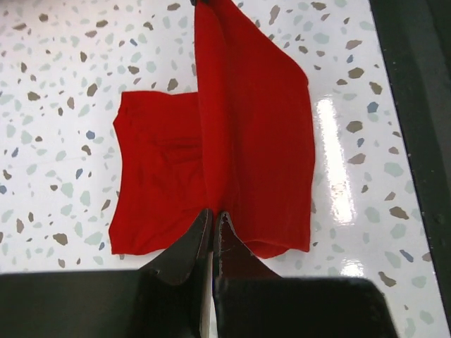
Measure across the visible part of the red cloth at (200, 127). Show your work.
Real size ≈ 26.8 cm
Edge pixels: (114, 124), (312, 131)
Apparent size = √((312 - 114)² + (131 - 124)²) = 198 px
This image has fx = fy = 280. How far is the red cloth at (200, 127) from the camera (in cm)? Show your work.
Depth = focal length × real size / apparent size = 280 × 26.8 / 198 = 37.9 cm
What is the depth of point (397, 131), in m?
0.32
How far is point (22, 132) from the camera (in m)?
0.41
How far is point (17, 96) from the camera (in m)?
0.43
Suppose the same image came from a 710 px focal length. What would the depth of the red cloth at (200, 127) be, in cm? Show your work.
Depth = focal length × real size / apparent size = 710 × 26.8 / 198 = 96.1 cm
